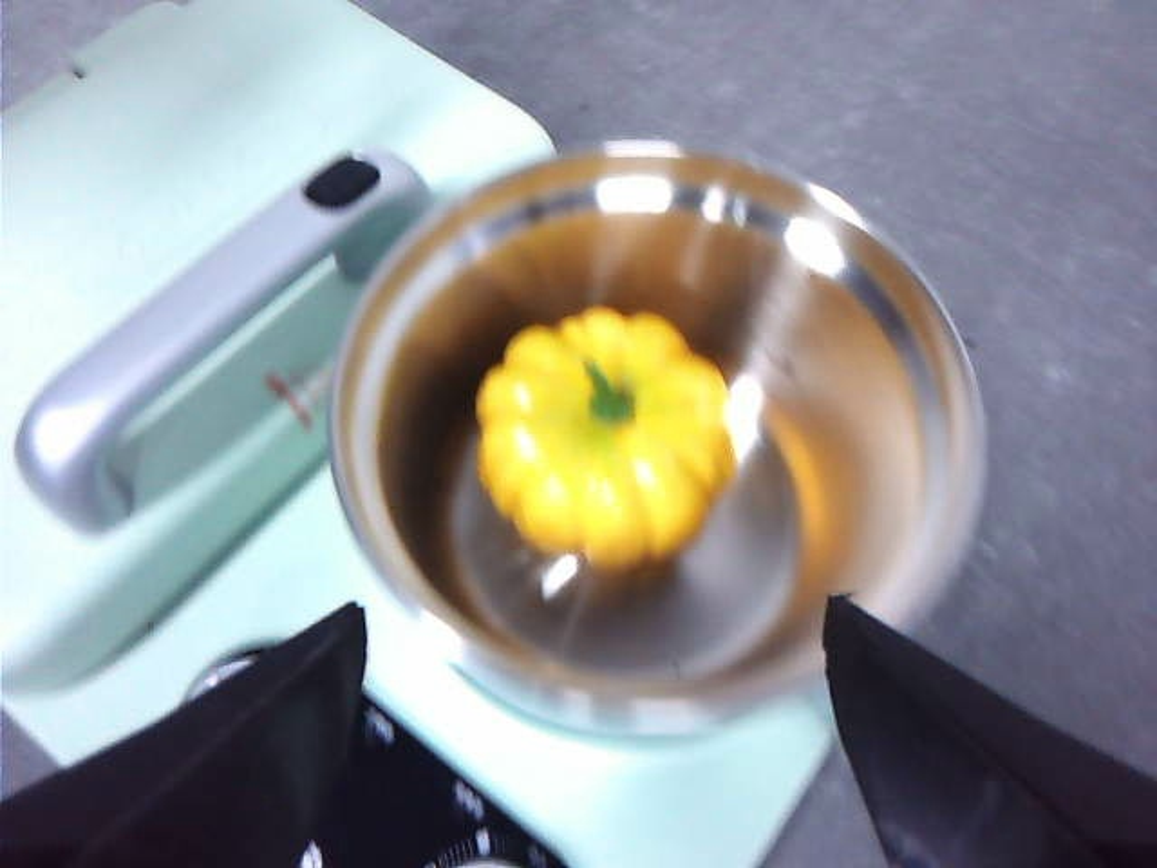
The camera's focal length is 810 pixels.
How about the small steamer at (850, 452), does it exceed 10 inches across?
No
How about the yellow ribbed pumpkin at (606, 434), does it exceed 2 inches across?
Yes
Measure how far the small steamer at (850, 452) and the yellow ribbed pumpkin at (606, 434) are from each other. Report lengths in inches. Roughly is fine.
3 inches
